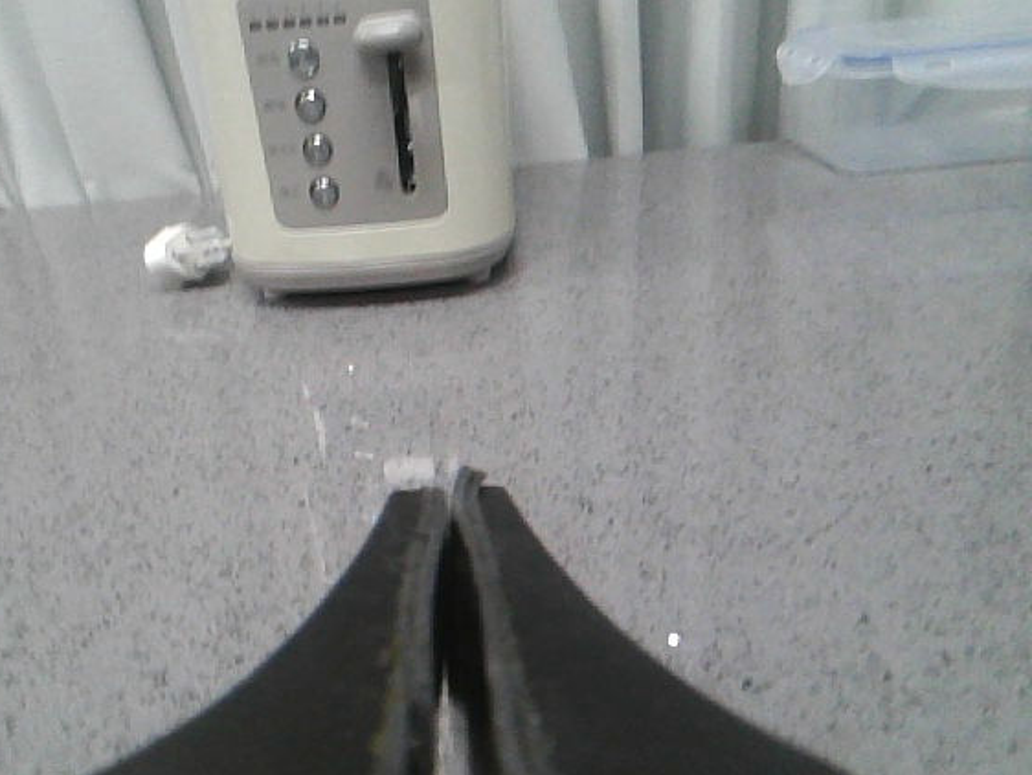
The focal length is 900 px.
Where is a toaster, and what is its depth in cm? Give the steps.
Pixel: (353, 67)
Endpoints: (211, 118), (504, 99)
Span in the image = sqrt((504 - 211)^2 + (118 - 99)^2) = 294 px
Physical span: about 13.8 cm
Depth = focal length * physical span / span in the image = 900 * 13.8 / 294 = 42.2 cm
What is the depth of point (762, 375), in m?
0.36
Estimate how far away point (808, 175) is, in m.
0.59
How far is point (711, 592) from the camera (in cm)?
25.1
